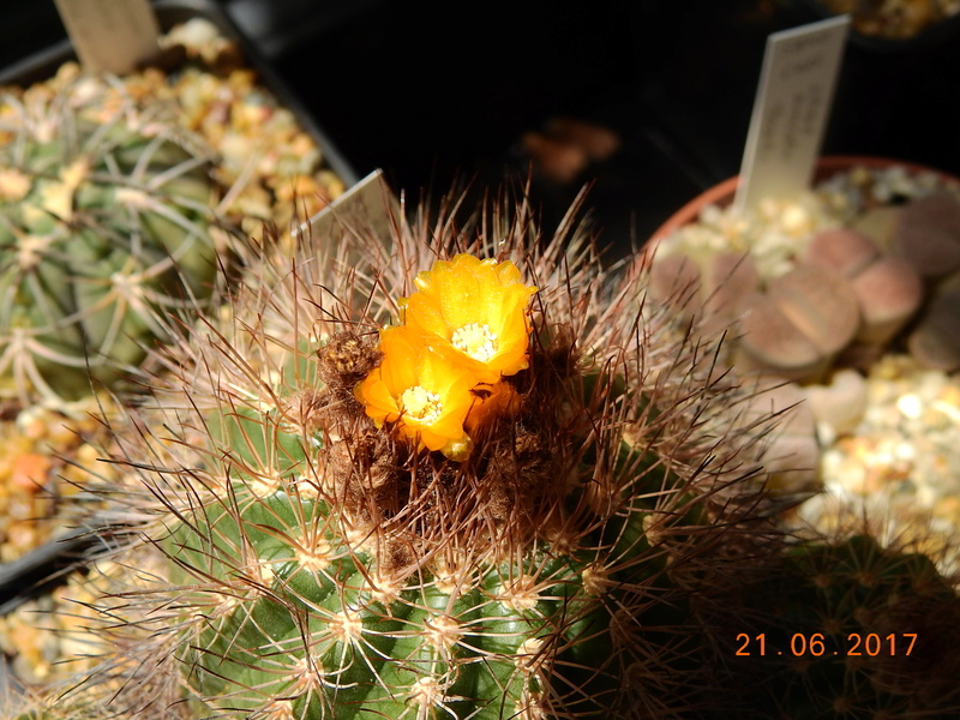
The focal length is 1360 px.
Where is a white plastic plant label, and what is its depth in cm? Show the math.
Pixel: (791, 109)
Edge pixels: (753, 208), (820, 21)
Size in the image = sqrt((820 - 753)^2 + (208 - 21)^2) = 199 px
Real size ≈ 5.1 cm
Depth = focal length * real size / size in the image = 1360 * 5.1 / 199 = 34.9 cm
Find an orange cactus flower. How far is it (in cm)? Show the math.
Pixel: (475, 312)
Edge pixels: (424, 271), (527, 355)
Size in the image = sqrt((527 - 424)^2 + (355 - 271)^2) = 133 px
Real size ≈ 2.1 cm
Depth = focal length * real size / size in the image = 1360 * 2.1 / 133 = 21.5 cm
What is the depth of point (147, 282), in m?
0.32
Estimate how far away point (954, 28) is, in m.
0.38
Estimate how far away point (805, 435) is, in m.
0.33
